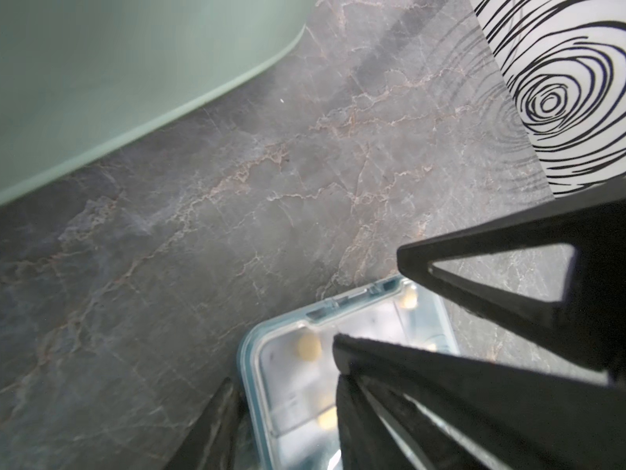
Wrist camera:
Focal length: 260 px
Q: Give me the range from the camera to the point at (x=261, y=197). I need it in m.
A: 0.124m.
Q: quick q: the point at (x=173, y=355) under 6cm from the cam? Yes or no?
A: No.
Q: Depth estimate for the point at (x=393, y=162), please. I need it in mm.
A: 189mm.
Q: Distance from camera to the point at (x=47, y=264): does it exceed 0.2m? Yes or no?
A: No.
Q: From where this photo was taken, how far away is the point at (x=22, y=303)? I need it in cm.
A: 7.0cm.
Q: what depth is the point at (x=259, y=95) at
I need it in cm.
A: 13.7cm.
